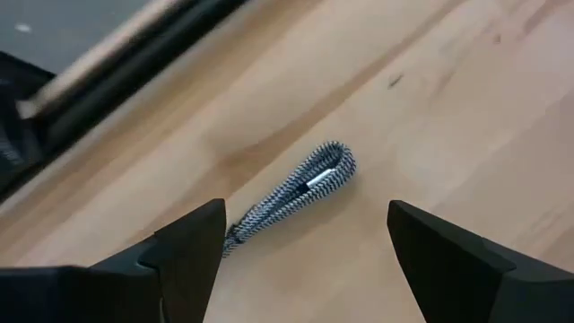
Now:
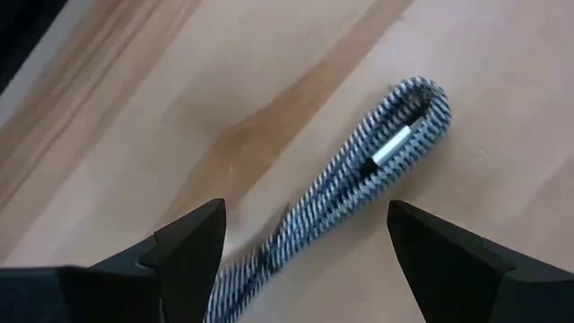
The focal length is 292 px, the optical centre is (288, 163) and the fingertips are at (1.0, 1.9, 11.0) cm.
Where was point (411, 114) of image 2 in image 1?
[332, 161]
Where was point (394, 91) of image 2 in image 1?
[321, 146]
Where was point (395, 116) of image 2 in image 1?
[322, 161]
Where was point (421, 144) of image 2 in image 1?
[335, 179]
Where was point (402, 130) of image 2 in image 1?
[326, 169]
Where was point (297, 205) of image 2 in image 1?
[258, 205]
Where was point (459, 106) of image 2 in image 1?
[369, 161]
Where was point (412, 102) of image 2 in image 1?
[333, 154]
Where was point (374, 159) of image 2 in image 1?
[307, 184]
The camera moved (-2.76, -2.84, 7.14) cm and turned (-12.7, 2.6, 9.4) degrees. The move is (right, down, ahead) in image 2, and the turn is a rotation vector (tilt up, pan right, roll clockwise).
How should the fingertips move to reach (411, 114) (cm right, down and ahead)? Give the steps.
In image 1: (332, 161)
Lens distortion: small
Without the rotation = (332, 161) rotated by (12.7, -2.6, -9.4) degrees = (313, 89)
Parallax in x = 313 - 411 = -98 px
Pixels from centre = 313 - 288 = 25 px
Depth = (focal length * move right - pixels from centre * move ahead) / parallax = (292 * (-2.76) - 25 * 7.14) / (-98) = (-805.92 - 178.5) / (-98) = -984.42 / (-98) = 10.0 cm
Right of the camera = (x - centre x) * depth / focal length = (411 - 288) * 10.0 / 292 = 4.2 cm
Down from the camera = (y - centre y) * depth / focal length = (114 - 163) * 10.0 / 292 = -1.7 cm
Offset = (right, down, depth) - fingertips = (4.2, -1.7, 10.0) - (1.0, 1.9, 11.0) = (3.2, -3.6, -1.0) cm
Would the fingertips close on that exact spot? no
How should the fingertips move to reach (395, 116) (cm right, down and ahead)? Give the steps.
In image 1: (322, 161)
Lens distortion: small
Without the rotation = (322, 161) rotated by (12.7, -2.6, -9.4) degrees = (303, 91)
Parallax in x = 303 - 395 = -92 px
Pixels from centre = 303 - 288 = 15 px
Depth = (focal length * move right - pixels from centre * move ahead) / parallax = (292 * (-2.76) - 15 * 7.14) / (-92) = (-805.92 - 107.1) / (-92) = -913.02 / (-92) = 9.9 cm
Right of the camera = (x - centre x) * depth / focal length = (395 - 288) * 9.9 / 292 = 3.6 cm
Down from the camera = (y - centre y) * depth / focal length = (116 - 163) * 9.9 / 292 = -1.6 cm
Offset = (right, down, depth) - fingertips = (3.6, -1.6, 9.9) - (1.0, 1.9, 11.0) = (2.6, -3.5, -1.1) cm
Would the fingertips close on that exact spot? no
